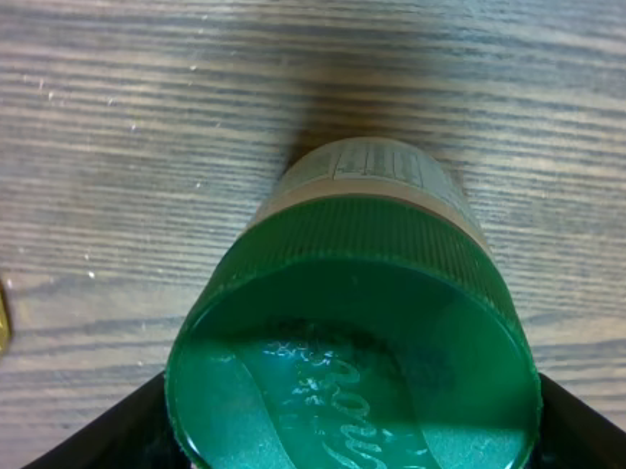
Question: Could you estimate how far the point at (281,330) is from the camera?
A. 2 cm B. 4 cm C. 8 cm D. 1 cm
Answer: C

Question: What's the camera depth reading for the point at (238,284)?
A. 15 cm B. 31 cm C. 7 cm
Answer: C

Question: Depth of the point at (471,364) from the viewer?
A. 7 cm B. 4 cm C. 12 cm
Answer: A

